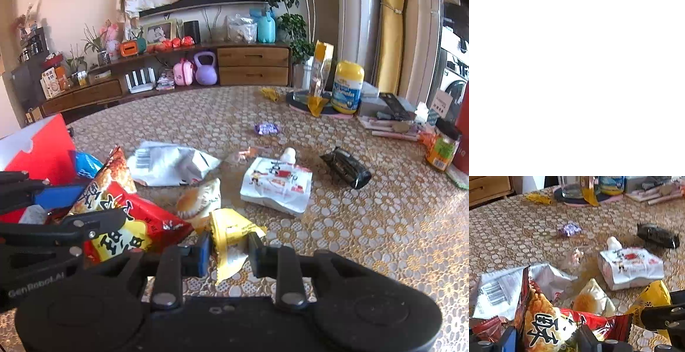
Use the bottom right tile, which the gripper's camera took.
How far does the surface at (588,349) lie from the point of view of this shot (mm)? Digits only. 111
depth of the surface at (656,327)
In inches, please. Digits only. 7.1
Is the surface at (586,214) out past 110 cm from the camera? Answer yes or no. no
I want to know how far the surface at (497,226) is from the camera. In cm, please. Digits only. 46.2
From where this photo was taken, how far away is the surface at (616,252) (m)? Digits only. 0.325
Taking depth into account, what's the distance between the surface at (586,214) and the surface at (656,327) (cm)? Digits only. 34.3
